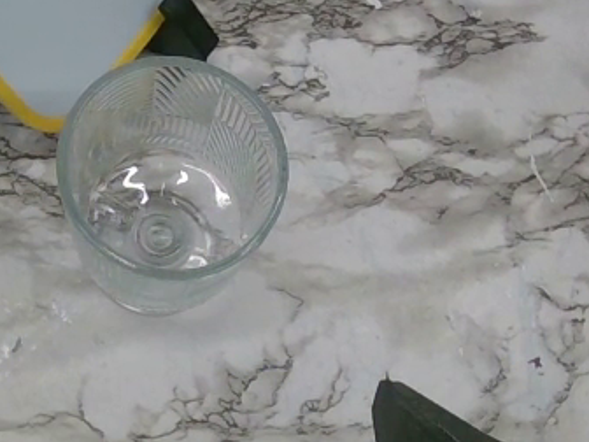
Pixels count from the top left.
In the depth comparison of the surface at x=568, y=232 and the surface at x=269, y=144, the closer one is the surface at x=269, y=144.
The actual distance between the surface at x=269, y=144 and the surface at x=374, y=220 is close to 134 millimetres.
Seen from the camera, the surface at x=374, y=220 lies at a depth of 337 millimetres.
